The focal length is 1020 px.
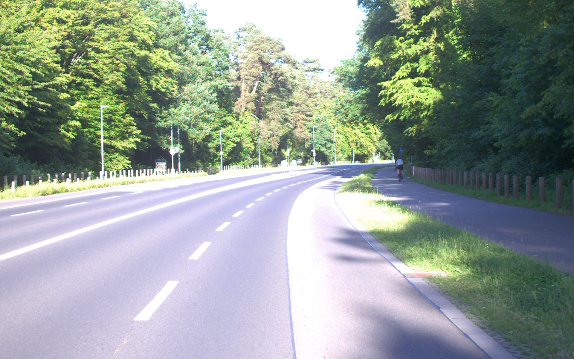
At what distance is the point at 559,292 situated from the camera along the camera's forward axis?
1158 centimetres

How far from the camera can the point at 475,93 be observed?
4537 centimetres

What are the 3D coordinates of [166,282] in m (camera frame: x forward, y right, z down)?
(13.10, -1.51, 1.36)

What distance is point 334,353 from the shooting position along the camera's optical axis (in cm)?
830

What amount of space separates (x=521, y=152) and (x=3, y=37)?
23076mm

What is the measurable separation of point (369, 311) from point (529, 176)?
1016 inches

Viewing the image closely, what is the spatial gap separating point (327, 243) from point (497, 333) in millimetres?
9883

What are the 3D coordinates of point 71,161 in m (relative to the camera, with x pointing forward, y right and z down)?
(69.18, -14.41, -0.99)

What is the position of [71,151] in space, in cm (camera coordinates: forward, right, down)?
(7173, -1499, -170)

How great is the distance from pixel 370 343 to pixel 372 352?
343mm

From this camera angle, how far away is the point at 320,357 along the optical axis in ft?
26.5

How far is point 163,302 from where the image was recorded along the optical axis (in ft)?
36.2

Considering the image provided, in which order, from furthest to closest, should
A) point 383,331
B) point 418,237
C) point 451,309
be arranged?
point 418,237, point 451,309, point 383,331

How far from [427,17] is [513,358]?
6617cm

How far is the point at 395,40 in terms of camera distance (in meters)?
69.1

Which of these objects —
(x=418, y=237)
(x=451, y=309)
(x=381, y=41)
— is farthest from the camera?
(x=381, y=41)

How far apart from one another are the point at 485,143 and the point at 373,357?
3911cm

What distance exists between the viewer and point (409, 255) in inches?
660

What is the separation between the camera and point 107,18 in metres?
79.6

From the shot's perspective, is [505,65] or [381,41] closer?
[505,65]

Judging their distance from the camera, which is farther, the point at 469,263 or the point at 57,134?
the point at 57,134

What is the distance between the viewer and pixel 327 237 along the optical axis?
20.3 meters
